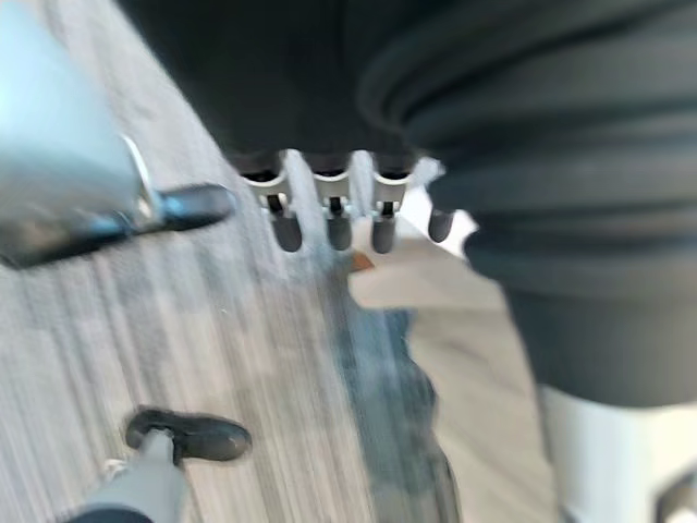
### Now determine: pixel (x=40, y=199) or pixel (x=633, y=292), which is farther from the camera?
pixel (x=40, y=199)

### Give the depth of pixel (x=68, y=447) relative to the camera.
50.2 centimetres

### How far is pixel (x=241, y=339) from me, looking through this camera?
56.8 centimetres

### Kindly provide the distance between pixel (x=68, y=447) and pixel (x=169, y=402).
15.2 centimetres

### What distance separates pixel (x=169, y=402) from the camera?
53.9 centimetres

